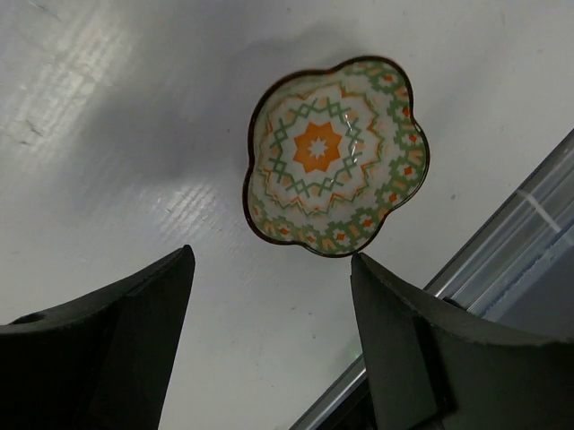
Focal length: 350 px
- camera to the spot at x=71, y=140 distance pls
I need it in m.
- Maybe 0.163 metres.
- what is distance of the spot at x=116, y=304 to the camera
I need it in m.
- 0.086 metres.
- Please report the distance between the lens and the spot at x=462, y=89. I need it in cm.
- Around 21.6 centimetres.
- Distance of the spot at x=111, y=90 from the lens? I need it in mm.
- That's 160 millimetres.
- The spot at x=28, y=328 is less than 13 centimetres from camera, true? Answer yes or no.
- yes
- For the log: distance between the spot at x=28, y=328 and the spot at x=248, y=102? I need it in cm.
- Straight line: 14.3 centimetres.
